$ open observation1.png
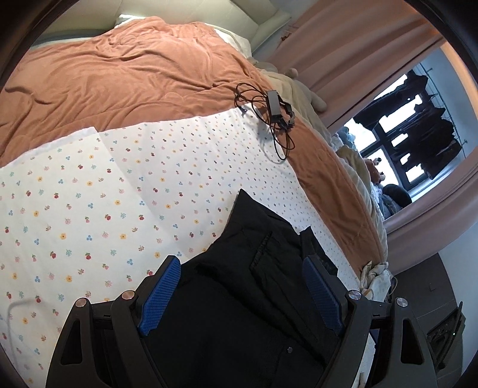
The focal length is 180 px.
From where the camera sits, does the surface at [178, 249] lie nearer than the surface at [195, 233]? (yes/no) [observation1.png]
yes

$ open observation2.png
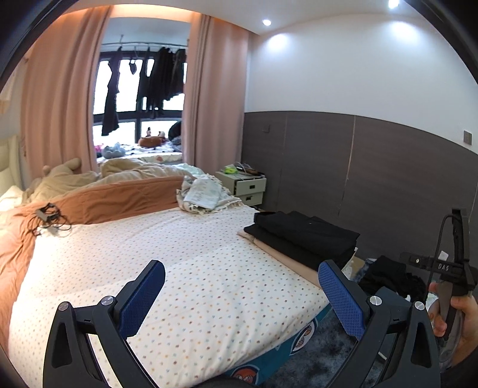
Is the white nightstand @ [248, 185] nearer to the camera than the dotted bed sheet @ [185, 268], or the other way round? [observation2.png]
the dotted bed sheet

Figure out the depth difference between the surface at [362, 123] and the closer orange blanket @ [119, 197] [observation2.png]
around 20.0 cm

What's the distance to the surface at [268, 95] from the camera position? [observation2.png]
around 176.9 cm

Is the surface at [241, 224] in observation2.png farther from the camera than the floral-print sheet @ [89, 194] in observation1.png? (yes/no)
yes

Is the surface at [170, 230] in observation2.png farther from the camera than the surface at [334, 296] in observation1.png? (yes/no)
yes

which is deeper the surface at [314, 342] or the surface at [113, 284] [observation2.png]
the surface at [314, 342]

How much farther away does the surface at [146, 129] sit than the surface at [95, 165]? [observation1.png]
around 9.9 cm

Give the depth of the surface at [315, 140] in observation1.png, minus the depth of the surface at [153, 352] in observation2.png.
37.1 cm

